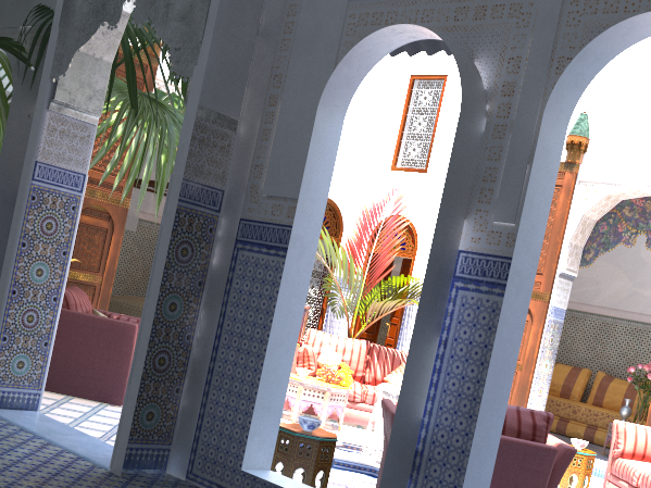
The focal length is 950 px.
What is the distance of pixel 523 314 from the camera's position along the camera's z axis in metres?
2.92

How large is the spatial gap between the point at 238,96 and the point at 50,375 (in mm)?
2738

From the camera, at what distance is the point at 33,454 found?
3.79m

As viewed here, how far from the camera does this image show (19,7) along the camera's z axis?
5.56m

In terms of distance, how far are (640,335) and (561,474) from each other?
21.1ft

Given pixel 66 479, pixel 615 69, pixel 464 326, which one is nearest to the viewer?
pixel 464 326

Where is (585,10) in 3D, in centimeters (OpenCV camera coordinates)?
(81, -72, 301)

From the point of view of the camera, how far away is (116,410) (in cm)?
584

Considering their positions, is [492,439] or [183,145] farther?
[183,145]

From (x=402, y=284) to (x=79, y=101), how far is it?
4.74 metres

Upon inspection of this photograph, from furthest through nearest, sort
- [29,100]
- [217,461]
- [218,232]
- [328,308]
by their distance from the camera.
[328,308] > [29,100] > [218,232] > [217,461]

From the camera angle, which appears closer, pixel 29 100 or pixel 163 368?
pixel 163 368

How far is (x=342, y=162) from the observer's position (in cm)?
939

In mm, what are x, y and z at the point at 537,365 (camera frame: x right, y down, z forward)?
(1818, 1044, 8060)

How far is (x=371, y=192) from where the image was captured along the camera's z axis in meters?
9.73

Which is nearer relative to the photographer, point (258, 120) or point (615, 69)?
point (258, 120)

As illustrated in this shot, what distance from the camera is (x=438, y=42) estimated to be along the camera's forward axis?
433cm

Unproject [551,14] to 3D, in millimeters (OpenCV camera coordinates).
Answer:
(721, -725, 3087)

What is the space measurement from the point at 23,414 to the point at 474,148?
8.71 ft

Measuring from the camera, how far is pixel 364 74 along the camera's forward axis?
3597 mm

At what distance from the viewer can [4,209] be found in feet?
17.0

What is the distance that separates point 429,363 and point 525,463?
0.98 m

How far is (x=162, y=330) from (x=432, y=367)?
1269mm
